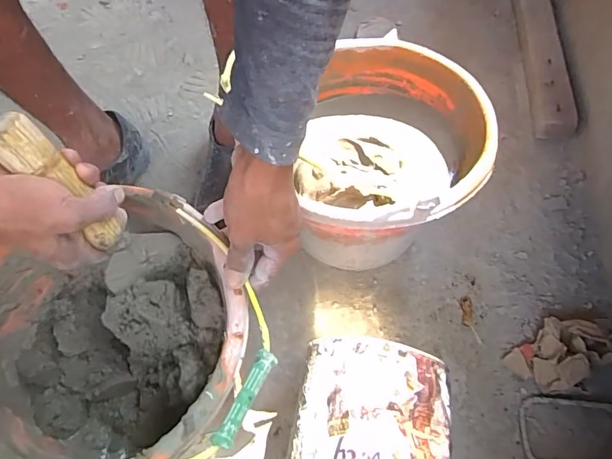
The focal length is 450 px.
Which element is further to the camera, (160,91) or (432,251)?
(160,91)

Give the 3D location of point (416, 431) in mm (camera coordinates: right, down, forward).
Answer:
(98, 180, 398)

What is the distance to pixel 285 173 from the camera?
0.35 meters

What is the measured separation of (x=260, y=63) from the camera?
302mm

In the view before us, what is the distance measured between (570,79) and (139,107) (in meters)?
0.74

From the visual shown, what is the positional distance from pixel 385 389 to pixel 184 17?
32.68 inches

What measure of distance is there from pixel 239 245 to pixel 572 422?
17.36 inches

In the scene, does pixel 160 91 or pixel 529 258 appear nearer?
pixel 529 258

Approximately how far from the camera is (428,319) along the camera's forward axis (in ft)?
1.92

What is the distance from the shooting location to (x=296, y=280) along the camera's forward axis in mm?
610

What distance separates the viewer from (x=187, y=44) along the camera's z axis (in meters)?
0.87

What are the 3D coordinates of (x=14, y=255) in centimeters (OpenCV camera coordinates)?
(-29.7, 2.7, 45.5)

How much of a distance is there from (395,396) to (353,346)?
56 mm

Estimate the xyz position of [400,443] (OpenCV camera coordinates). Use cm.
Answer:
(8.1, 18.4, 38.5)

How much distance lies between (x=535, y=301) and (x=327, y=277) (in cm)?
28.0

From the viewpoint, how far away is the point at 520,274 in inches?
24.33

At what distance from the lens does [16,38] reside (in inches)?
18.26

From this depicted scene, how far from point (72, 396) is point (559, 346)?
1.825 feet

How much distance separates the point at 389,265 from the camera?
62.9cm

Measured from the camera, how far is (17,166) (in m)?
0.32

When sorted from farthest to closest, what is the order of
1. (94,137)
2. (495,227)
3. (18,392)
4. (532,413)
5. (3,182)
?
(495,227), (94,137), (532,413), (18,392), (3,182)

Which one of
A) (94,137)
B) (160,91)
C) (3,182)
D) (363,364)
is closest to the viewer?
(3,182)

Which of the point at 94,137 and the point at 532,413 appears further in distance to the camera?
the point at 94,137
